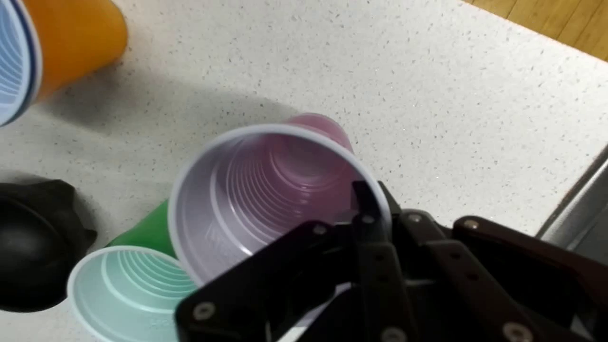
Operator: Tell me the distance between the surface at 560,47 and the surface at 526,178.
A) 21 centimeters
B) 11 centimeters
C) 6 centimeters
Robot: B
Operator: Tell me the distance between the surface at 255,80 and the surface at 226,241.
A) 27 centimeters
B) 16 centimeters
C) 10 centimeters
D) 6 centimeters
Robot: B
Operator: Tell me the distance between the surface at 400,90 and the surface at 424,158.
A) 7 centimeters
B) 14 centimeters
C) 3 centimeters
Robot: A
Operator: Please determine whether the surface at 255,80 is closer to the camera than the surface at 226,241.
A) No
B) Yes
Robot: A
Operator: Estimate depth: the surface at 424,158.
A) 31 centimeters
B) 14 centimeters
Robot: A
Operator: Where along the depth axis is the surface at 400,90, counting from the camera?
A) 29 centimeters
B) 46 centimeters
Robot: A
Operator: Which object lies further away from the lens, the surface at 560,47 or the surface at 526,178?
A) the surface at 560,47
B) the surface at 526,178
Robot: B
